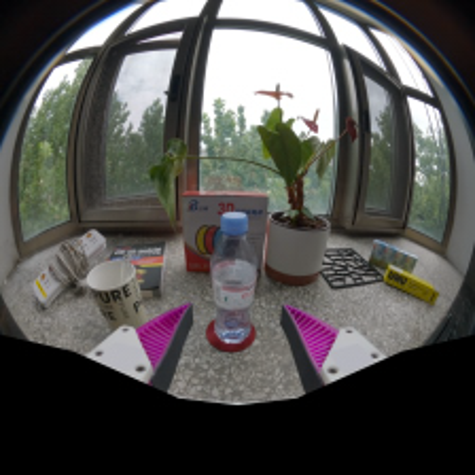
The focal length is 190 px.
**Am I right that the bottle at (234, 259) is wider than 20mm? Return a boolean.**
True

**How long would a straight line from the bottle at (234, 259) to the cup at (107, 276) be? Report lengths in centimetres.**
21.6cm

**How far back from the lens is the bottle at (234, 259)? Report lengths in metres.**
0.220m

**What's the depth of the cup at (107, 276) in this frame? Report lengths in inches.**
9.6in

